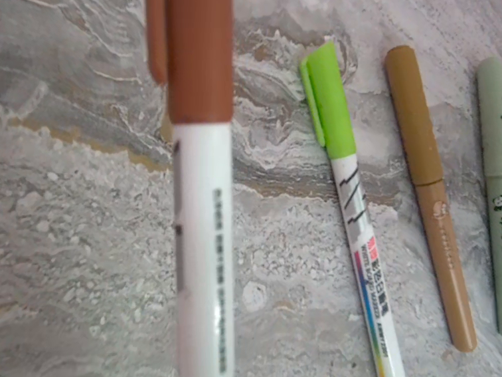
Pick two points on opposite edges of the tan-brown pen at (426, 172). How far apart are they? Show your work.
Physical size ~ 13.7 cm
Edge pixels: (396, 47), (469, 351)
Size in the image = sqrt((469 - 396)**2 + (351 - 47)**2) = 313 px
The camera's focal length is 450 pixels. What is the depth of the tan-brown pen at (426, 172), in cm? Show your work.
Distance from the camera = focal length * physical size / size in the image = 450 * 13.7 / 313 = 19.7 cm
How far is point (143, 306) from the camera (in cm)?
14.0
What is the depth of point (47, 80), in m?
0.129
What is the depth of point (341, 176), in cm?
17.7
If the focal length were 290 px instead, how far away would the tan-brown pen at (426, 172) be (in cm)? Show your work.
Distance from the camera = focal length * physical size / size in the image = 290 * 13.7 / 313 = 12.7 cm
